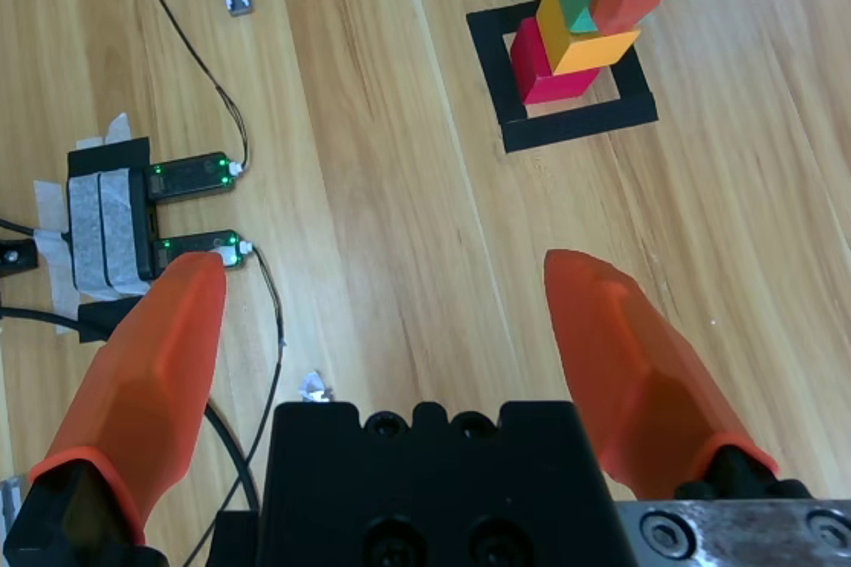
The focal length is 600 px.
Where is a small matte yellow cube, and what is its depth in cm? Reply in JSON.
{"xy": [570, 51], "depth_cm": 32.1}
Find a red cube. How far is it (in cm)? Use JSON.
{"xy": [540, 87], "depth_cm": 37.0}
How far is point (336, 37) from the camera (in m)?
0.408
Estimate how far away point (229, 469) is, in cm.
35.9
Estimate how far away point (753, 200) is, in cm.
37.5
